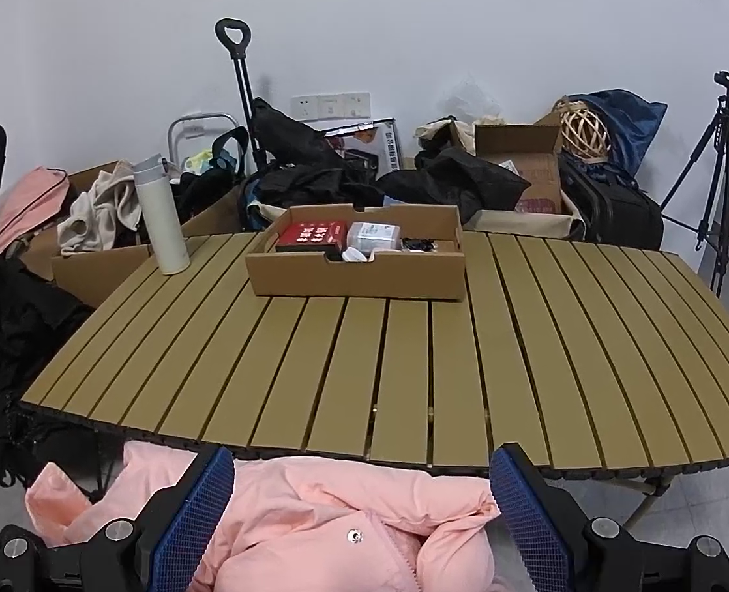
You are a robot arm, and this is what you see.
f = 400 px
- Give a pixel on a white packet, and its distance along the optical axis in millimeters.
- (374, 234), 658 mm
- Any slatted table in view? Return a boolean.
- True
